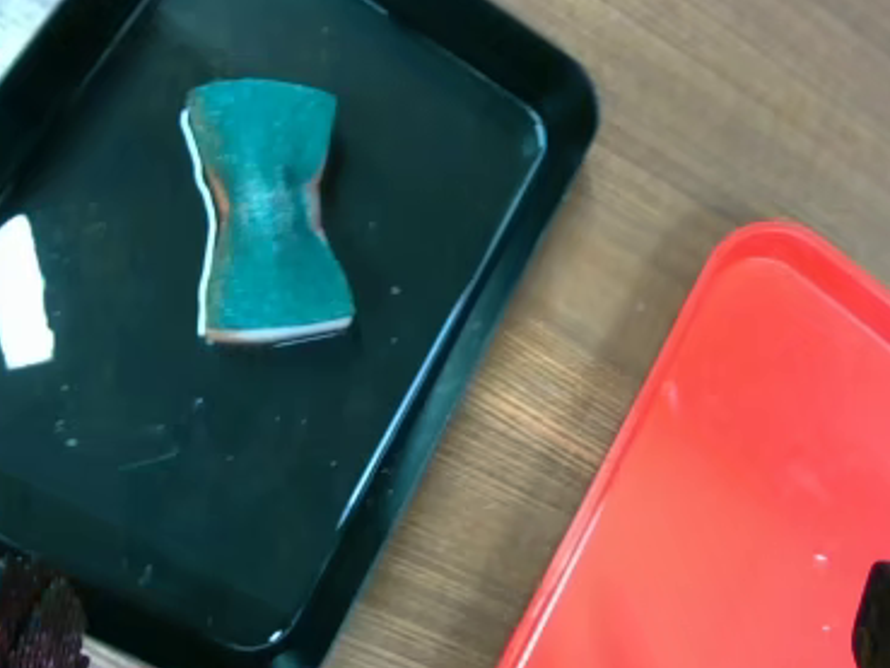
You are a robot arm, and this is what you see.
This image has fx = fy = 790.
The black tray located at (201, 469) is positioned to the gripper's left.
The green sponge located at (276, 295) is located 20.1 centimetres from the end effector's fingertips.
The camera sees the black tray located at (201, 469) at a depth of 29.4 centimetres.
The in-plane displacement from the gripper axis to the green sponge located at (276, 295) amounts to 6.8 centimetres left and 3.9 centimetres down.
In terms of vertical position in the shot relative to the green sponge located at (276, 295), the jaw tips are further down.
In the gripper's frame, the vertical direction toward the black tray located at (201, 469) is down.
